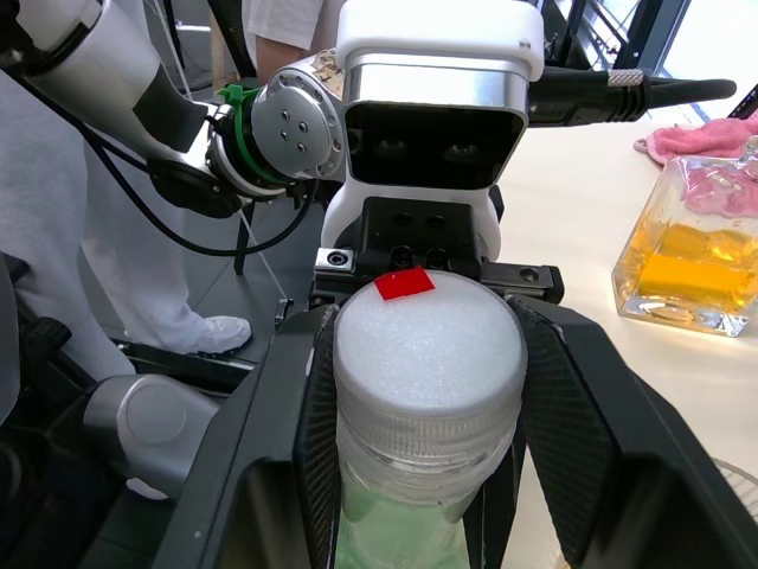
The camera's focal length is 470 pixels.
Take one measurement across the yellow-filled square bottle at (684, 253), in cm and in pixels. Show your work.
Actual span ≈ 13.3 cm
Endpoints: (684, 157), (684, 327)
Span in the image = 327 - 157 = 170 px
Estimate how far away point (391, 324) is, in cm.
8.8
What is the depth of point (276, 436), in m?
0.061
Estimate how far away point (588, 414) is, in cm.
6.3
